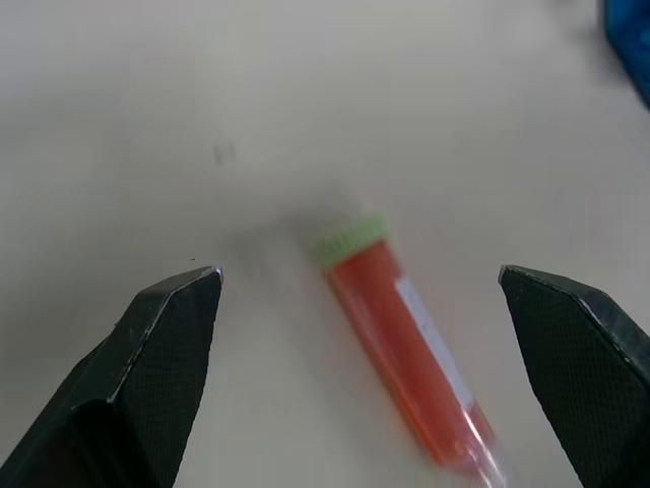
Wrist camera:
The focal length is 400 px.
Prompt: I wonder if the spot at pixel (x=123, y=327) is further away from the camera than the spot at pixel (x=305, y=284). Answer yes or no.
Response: No

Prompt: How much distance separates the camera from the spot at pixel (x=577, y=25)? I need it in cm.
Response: 23

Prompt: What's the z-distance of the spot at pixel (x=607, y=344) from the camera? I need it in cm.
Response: 6

